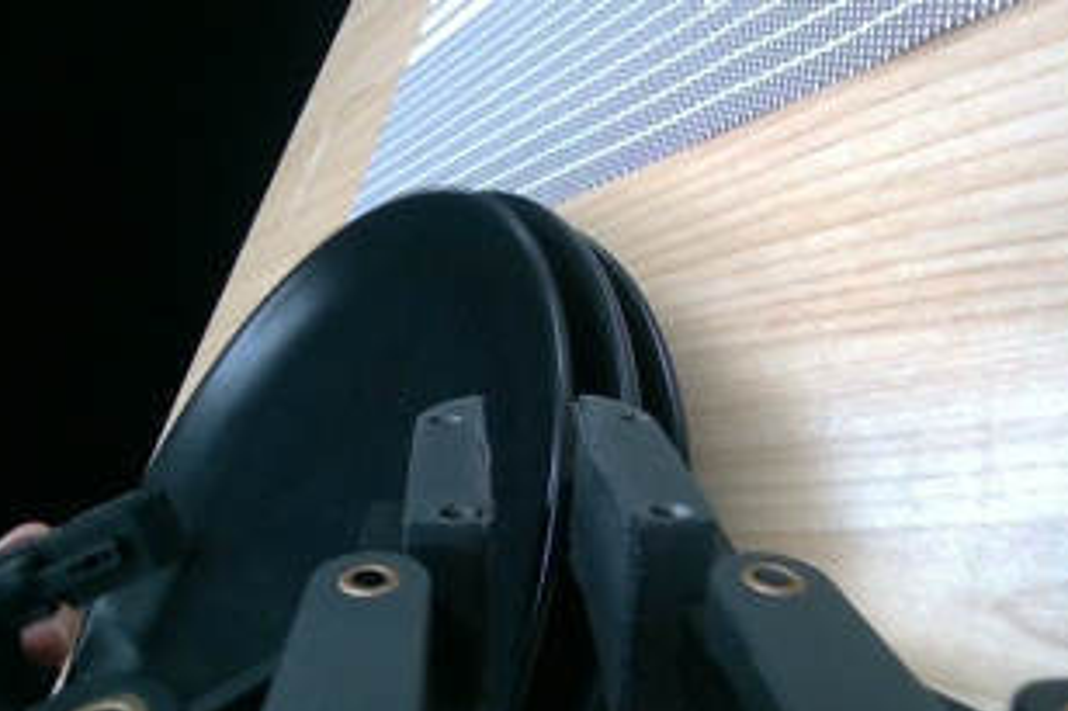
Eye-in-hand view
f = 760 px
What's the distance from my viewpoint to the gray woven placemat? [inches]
10.5 inches

